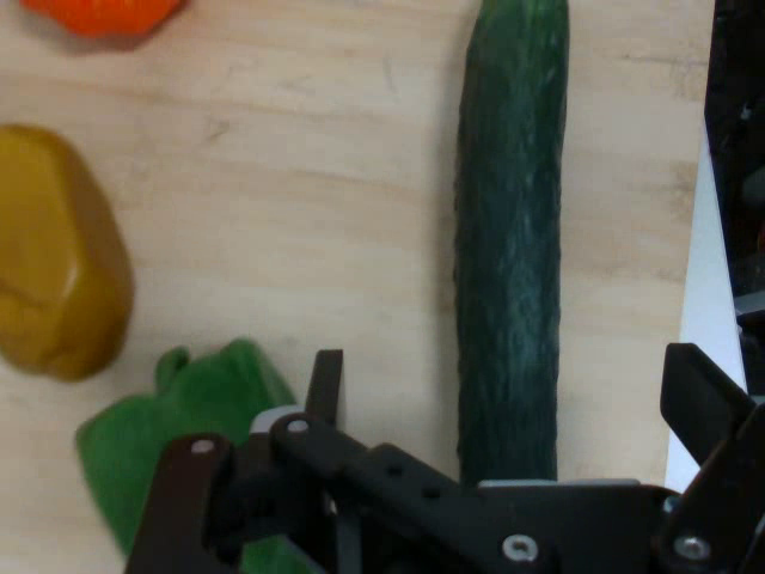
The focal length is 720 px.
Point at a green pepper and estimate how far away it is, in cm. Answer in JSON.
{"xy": [213, 394], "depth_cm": 23.5}
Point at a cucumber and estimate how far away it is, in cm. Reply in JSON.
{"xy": [516, 68], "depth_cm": 25.0}
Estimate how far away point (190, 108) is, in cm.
29.7
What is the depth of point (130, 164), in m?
0.293
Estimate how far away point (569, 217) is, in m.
0.282
